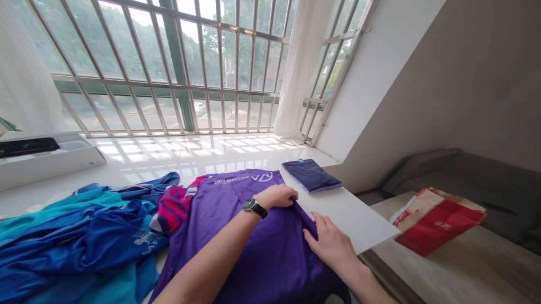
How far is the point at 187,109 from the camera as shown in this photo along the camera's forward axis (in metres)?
1.012

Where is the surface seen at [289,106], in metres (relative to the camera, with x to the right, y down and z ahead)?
(0.141, -0.454, 1.038)

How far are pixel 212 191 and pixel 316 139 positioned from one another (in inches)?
32.71

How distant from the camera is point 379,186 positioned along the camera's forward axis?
4.145 ft

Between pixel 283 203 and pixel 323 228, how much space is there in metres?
0.114

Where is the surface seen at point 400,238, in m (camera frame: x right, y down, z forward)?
(0.564, 0.496, 0.629)

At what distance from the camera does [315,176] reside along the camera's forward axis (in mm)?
559

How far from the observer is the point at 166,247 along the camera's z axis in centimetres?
30.2

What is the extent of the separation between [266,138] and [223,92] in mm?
543

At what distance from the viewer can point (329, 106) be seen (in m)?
0.891

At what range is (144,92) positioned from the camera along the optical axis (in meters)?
0.828

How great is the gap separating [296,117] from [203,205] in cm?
96.0

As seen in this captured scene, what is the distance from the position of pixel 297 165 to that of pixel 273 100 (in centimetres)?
81.3

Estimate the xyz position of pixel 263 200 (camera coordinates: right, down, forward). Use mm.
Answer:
(-17, 157, 351)

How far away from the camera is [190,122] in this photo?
108.3cm

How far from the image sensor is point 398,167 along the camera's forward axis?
44.22 inches

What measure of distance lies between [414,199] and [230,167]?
1.385 metres

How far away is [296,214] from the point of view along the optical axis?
1.380 feet
